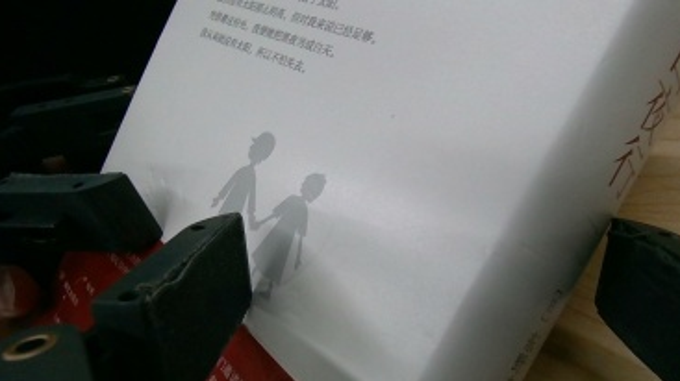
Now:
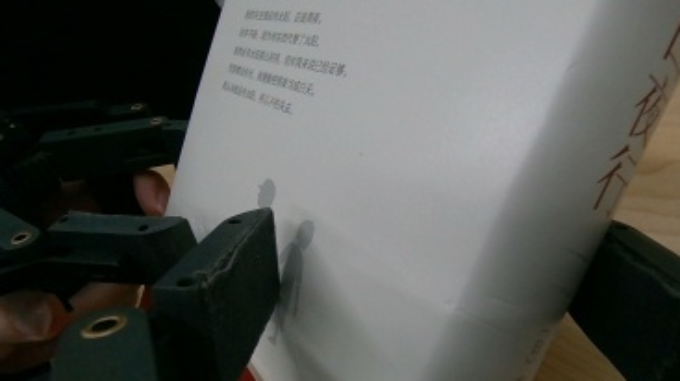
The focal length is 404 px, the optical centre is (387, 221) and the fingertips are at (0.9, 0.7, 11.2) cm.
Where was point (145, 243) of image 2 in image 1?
[81, 201]
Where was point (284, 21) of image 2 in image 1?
out of view
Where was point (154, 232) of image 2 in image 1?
[89, 188]
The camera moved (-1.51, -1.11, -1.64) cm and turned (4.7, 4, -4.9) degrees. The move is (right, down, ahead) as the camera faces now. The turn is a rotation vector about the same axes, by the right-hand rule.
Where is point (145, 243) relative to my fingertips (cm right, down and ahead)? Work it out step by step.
Match in image 1: (81, 201)
Lens distortion: small
With the camera's turn undone = (81, 201) rotated by (-4.7, -4, 4.9) degrees = (37, 205)
Shift in x = 37 - 145 = -108 px
Pixels from centre = 37 - 387 = -350 px
Depth = (focal length × move right - pixels from centre × move ahead) / shift = (404 × (-1.51) - (-350) × (-1.64)) / (-108) = (-610.04 - 574) / (-108) = -1184.04 / (-108) = 11.0 cm
Right of the camera = (x - centre x) × depth / focal length = (145 - 387) × 11.0 / 404 = -6.6 cm
Down from the camera = (y - centre y) × depth / focal length = (243 - 221) × 11.0 / 404 = 0.6 cm
Offset = (right, down, depth) - fingertips = (-6.6, 0.6, 11.0) - (0.9, 0.7, 11.2) = (-7.5, -0.1, -0.2) cm
Would closing now pinch that exact spot? no
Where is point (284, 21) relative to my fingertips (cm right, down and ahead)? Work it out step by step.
Match in image 1: out of view, so can't triangulate
Depth by eye ≈ 11.4 cm
Right of the camera = (x - centre x) × depth / focal length = (284 - 387) × 11.4 / 404 = -2.9 cm
Down from the camera = (y - centre y) × depth / focal length = (21 - 221) × 11.4 / 404 = -5.6 cm
Offset = (right, down, depth) - fingertips = (-2.9, -5.6, 11.4) - (0.9, 0.7, 11.2) = (-3.8, -6.3, 0.2) cm
Would closing now pinch that exact spot? no
